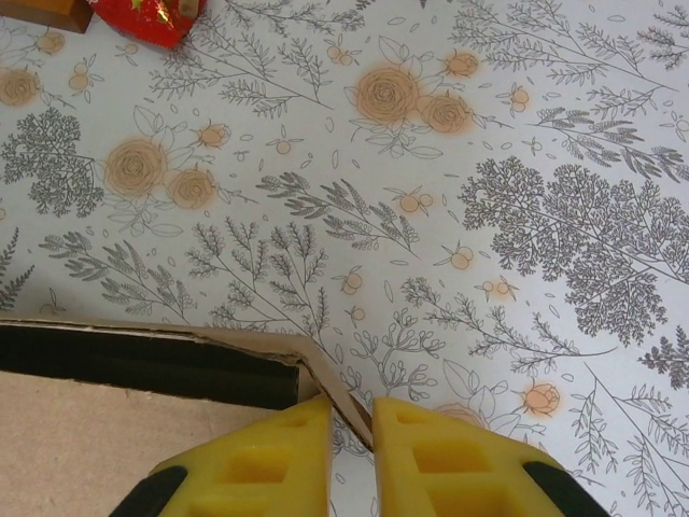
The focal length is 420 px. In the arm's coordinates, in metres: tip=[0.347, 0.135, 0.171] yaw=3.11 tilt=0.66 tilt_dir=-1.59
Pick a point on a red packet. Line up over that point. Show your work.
Red packet: pixel (156, 22)
Where the gripper would land: (351, 379)
Offset right in the image ≈ -0.123 m
Offset up in the image ≈ 0.227 m
Image right, in the arm's axes = (cos(yaw), sin(yaw)) = (cos(3.11), sin(3.11)) = (-1.000, 0.032)
Image up, in the arm's axes = (-sin(yaw), cos(yaw)) = (-0.032, -1.000)
Move = offset right × image right + offset up × image up = -0.123 × (-1.000, 0.032) + 0.227 × (-0.032, -1.000) = (0.116, -0.231) m
Target = tip + move = (0.347, 0.135) + (0.116, -0.231) = (0.463, -0.096) m
Distance to move = √(0.116² + (-0.231)²) = 0.258 m
Already lined up (within 0.02 m)? 0.258 ≥ 0.02, so no
